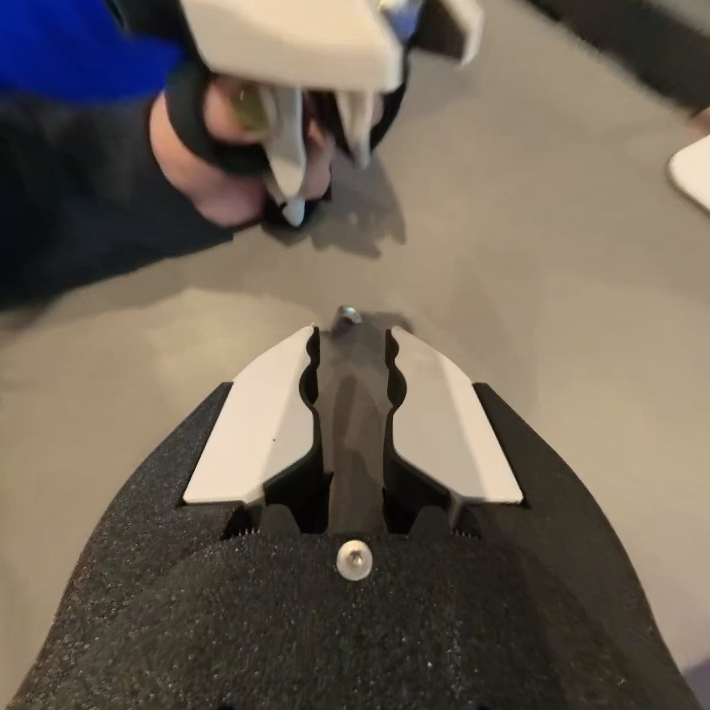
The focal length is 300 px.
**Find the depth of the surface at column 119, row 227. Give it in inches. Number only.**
6.4

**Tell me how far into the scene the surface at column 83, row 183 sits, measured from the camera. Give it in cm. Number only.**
14.7

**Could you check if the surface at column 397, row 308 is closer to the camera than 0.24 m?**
yes

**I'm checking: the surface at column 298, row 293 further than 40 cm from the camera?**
no

